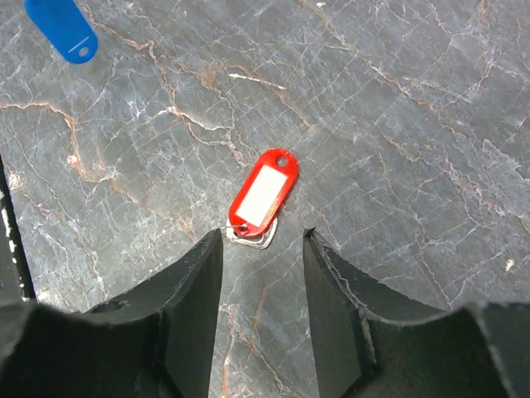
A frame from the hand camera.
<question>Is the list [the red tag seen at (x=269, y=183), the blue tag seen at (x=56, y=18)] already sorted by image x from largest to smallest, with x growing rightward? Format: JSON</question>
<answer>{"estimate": "yes"}</answer>
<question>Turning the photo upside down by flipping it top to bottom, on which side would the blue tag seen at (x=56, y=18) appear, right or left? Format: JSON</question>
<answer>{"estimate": "left"}</answer>
